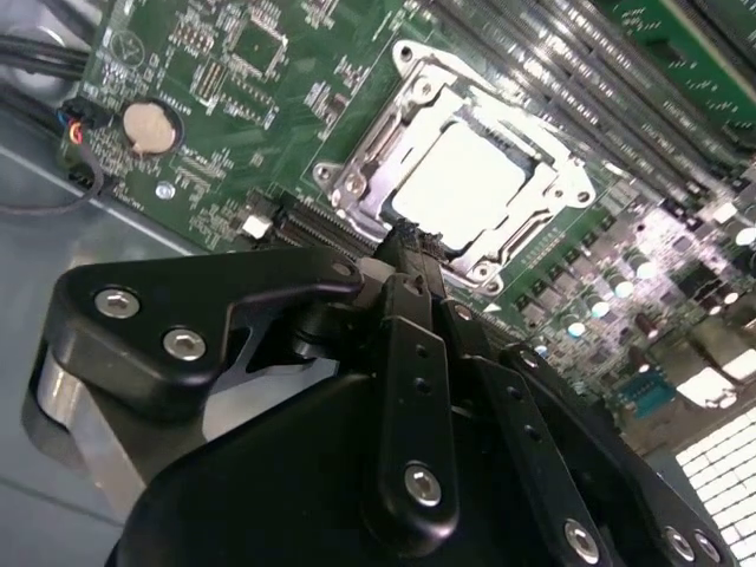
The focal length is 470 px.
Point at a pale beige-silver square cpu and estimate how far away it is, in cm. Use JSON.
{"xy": [467, 177], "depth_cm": 18.6}
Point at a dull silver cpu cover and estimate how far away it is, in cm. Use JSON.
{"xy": [555, 177], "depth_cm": 18.8}
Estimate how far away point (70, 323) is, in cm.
6.5
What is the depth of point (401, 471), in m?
0.063
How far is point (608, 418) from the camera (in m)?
0.247
